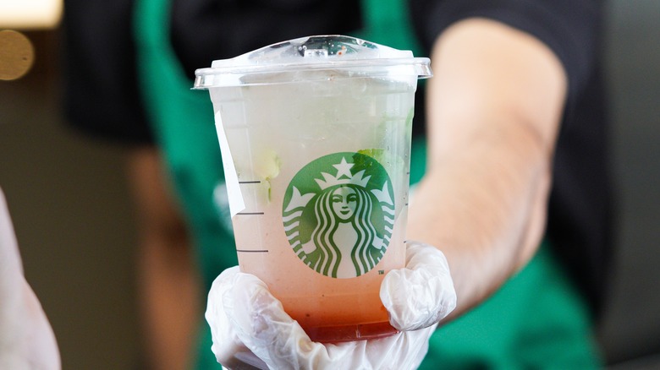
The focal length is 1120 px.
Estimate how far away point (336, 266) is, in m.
0.491
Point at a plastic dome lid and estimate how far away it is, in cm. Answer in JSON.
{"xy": [312, 63], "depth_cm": 47.8}
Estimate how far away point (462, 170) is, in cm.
70.5
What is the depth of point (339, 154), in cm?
48.3
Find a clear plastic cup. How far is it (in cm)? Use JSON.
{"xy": [319, 172], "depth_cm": 48.2}
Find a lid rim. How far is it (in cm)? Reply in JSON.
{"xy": [311, 65], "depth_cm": 47.8}
